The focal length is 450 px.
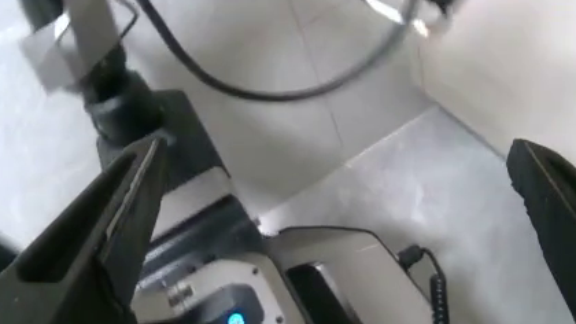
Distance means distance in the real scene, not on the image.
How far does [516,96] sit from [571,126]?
0.329ft

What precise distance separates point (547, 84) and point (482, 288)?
394 mm

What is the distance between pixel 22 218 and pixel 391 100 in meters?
0.760

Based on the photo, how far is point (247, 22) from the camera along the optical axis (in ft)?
2.545

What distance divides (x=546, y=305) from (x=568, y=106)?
0.361 m

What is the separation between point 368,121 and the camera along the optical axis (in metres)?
1.050

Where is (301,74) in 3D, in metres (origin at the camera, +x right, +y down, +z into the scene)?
(0.027, -0.173, 0.895)

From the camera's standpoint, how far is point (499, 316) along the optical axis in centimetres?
76.4

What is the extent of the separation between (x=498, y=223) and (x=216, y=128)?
57.8 cm

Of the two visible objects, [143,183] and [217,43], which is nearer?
[143,183]

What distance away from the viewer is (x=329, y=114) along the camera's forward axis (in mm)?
990

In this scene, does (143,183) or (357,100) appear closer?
(143,183)

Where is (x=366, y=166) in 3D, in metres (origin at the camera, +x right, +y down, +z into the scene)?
(0.187, 0.011, 1.054)

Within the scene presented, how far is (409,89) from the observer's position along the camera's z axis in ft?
3.409

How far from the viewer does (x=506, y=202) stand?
2.827 feet

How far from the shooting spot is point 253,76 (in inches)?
33.54

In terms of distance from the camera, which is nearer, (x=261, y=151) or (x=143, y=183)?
(x=143, y=183)

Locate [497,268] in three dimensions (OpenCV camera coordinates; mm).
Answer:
(385, 196, 808)

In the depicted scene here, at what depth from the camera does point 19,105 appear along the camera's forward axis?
2.025 ft

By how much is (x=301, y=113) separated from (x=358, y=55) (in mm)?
169

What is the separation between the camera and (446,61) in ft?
2.678
